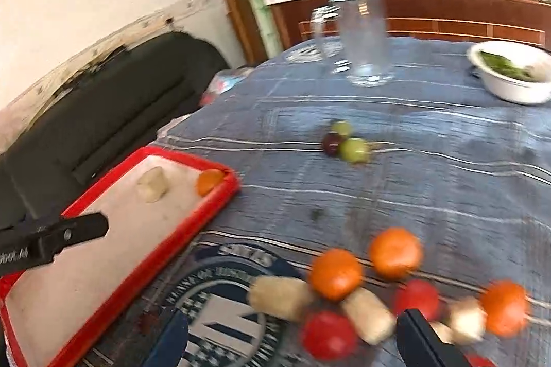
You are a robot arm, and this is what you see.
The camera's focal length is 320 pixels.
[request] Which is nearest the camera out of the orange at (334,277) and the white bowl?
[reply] the orange
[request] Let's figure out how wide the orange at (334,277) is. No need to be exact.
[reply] ~0.03 m
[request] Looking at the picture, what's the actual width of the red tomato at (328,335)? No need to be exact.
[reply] ~0.03 m
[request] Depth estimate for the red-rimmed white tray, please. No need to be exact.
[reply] ~0.27 m
